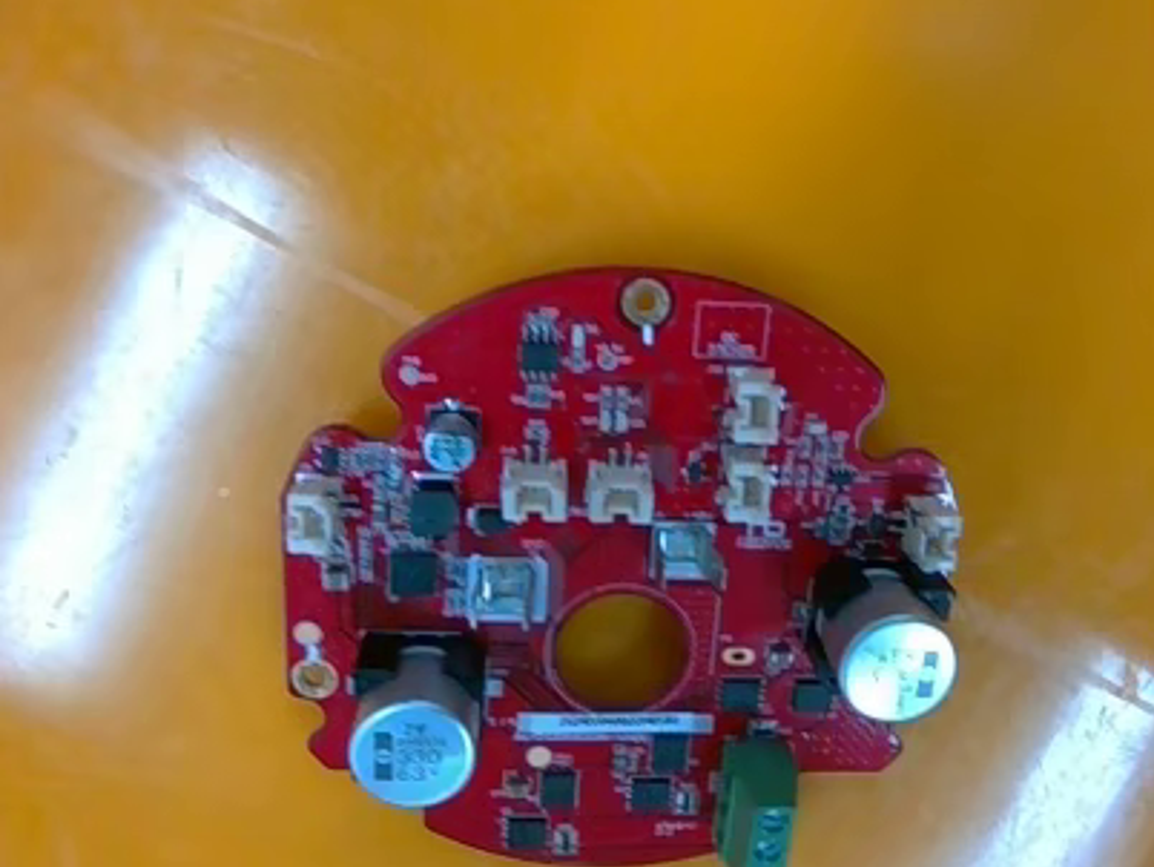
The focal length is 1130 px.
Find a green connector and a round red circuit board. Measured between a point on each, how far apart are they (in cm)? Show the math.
Green connector: pixel (759, 802), depth ≈ 15.3 cm
Round red circuit board: pixel (719, 457), depth ≈ 15.1 cm
Difference in the image plane ≈ 4.7 cm
Depth difference = 15.3 - 15.1 = 0.2 cm
Straight-line distance = √(difference in the image plane² + depth difference²) = √(4.7² + 0.2²) = 4.7 cm
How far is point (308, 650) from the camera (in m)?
0.15
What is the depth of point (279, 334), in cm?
15.3
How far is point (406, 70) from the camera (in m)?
0.15
